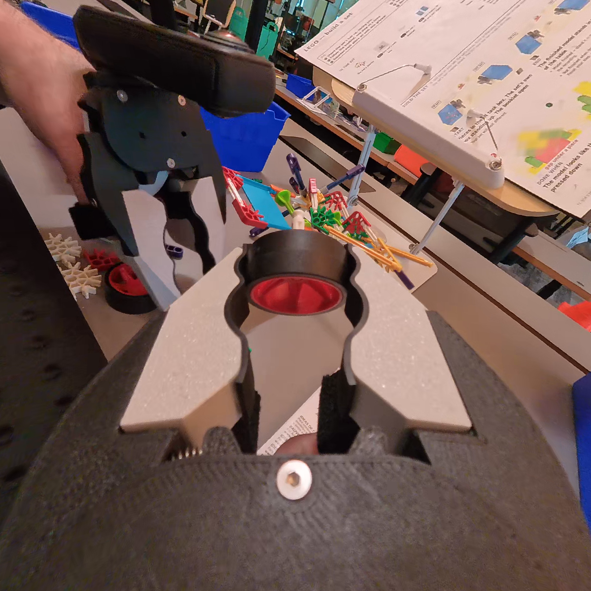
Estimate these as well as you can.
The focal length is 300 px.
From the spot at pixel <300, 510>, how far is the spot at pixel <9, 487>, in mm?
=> 156 mm
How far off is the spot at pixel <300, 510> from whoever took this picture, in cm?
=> 4.9 cm
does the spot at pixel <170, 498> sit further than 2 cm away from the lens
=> Yes
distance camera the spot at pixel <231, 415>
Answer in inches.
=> 2.9 in
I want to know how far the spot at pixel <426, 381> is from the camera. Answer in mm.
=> 72 mm
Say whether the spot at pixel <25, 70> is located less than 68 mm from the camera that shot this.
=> No
